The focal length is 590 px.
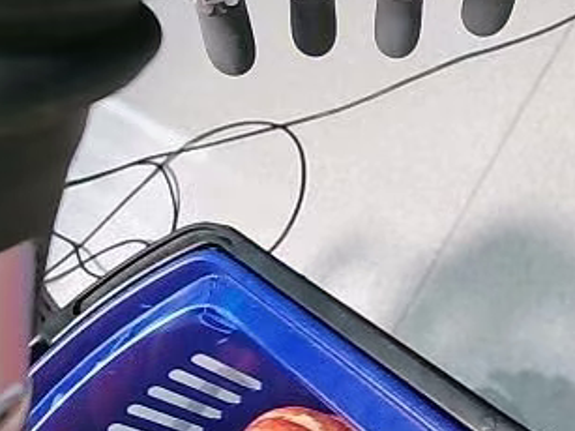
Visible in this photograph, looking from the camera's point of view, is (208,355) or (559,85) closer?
(208,355)

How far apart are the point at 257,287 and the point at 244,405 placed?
14.5 centimetres

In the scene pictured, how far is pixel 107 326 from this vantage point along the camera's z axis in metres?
0.363

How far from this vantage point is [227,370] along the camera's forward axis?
0.403 m

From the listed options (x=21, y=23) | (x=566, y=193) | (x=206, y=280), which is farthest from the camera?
(x=566, y=193)

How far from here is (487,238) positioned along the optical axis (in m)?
0.649

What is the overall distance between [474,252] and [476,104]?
0.197 metres

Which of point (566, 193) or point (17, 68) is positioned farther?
point (566, 193)

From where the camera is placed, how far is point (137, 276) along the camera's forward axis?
35.7 cm

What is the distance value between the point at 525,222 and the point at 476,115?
16.0cm

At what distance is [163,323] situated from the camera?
0.364 metres

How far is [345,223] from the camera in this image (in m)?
0.767

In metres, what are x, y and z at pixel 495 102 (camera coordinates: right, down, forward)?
(0.258, -0.142, 0.709)

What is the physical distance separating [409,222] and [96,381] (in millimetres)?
441

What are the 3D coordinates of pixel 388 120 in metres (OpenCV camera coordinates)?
(0.138, -0.130, 0.793)

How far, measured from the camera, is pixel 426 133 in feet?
2.461

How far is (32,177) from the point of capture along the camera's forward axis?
6.5cm

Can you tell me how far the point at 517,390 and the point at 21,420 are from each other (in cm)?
57.4

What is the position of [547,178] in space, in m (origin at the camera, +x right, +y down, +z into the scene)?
(0.290, -0.041, 0.635)

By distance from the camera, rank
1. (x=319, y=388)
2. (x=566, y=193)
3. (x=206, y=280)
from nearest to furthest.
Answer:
(x=319, y=388)
(x=206, y=280)
(x=566, y=193)

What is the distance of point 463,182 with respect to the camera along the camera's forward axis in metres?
0.693

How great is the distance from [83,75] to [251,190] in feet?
2.749

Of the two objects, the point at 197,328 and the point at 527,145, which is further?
the point at 527,145
